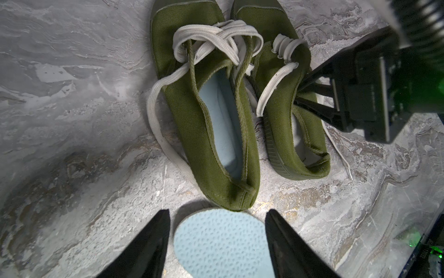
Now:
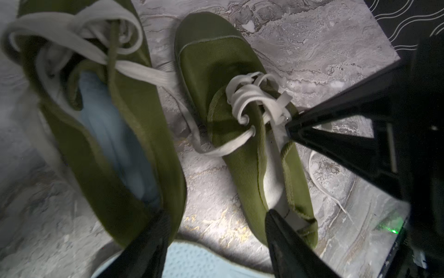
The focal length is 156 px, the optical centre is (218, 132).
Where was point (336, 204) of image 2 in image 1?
[363, 209]
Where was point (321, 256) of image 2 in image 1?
[348, 252]
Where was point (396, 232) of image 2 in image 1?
[414, 245]
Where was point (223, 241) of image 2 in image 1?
hidden
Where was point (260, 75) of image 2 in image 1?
moved
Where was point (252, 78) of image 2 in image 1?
moved
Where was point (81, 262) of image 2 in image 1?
hidden
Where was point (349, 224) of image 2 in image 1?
[373, 229]
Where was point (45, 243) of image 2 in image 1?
[143, 194]
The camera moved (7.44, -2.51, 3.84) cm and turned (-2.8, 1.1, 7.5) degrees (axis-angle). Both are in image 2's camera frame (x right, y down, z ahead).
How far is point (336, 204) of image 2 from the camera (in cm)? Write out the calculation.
Match in image 1: (363, 209)
Lens distortion: small
With the camera's turn undone = (363, 209) rotated by (2.8, -1.1, -7.5) degrees = (363, 180)
Parallax in x = 363 − 336 = 27 px
Pixels from centre = 363 − 218 = 145 px
Depth = (focal length × move right − pixels from centre × move ahead) / parallax = (156 × 7.44 − 145 × 3.84) / 27 = (1160.64 − 556.8) / 27 = 603.84 / 27 = 22.4 cm
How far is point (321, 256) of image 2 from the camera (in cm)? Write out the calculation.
Match in image 1: (348, 252)
Lens distortion: small, but non-square pixels can throw off triangulation
Estimated depth ≈ 21.1 cm
